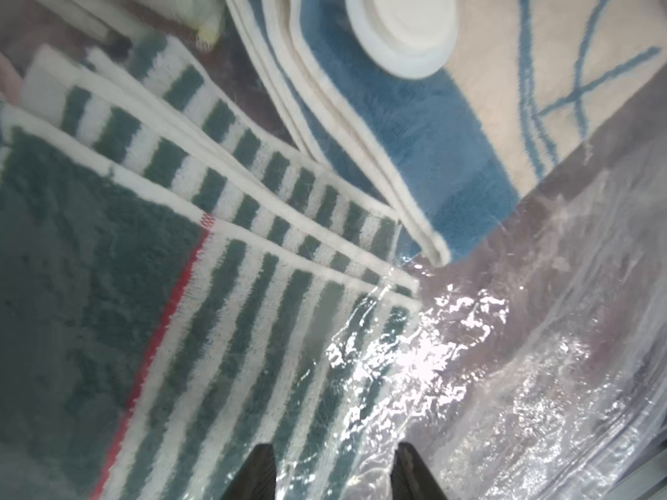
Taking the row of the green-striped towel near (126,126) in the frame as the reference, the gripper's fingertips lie below it.
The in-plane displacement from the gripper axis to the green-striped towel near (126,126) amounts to 70mm left and 83mm up.
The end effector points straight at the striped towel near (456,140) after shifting 58mm right and 76mm up.
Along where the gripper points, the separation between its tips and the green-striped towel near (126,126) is 55mm.
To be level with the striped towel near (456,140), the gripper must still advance 99mm.
